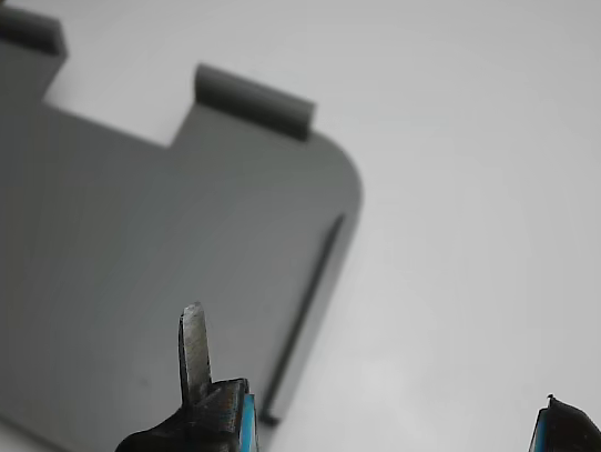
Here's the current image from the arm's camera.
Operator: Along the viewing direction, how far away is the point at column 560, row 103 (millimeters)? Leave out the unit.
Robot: 424
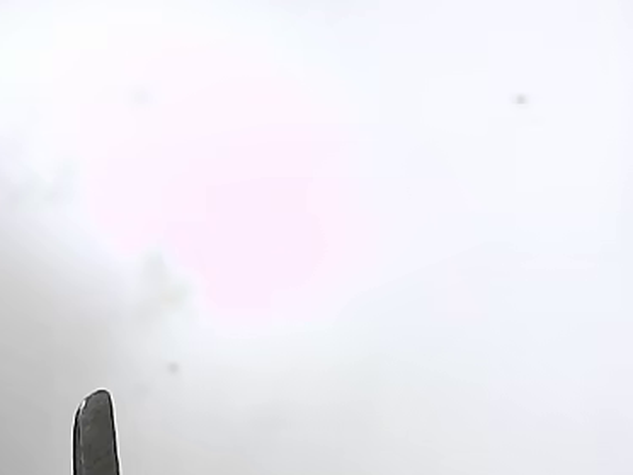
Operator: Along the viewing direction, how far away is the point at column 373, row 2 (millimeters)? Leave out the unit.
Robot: 320
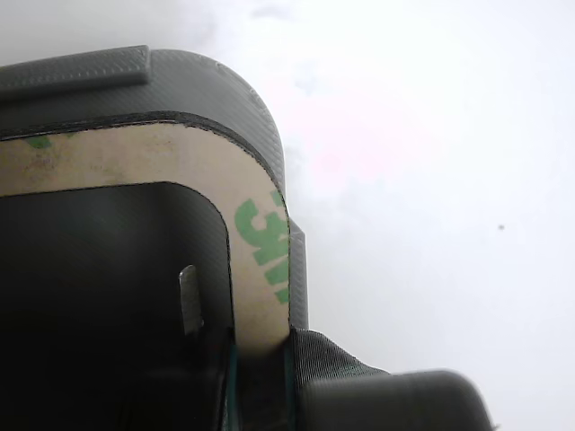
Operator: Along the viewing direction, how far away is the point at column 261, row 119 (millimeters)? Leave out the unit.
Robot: 152
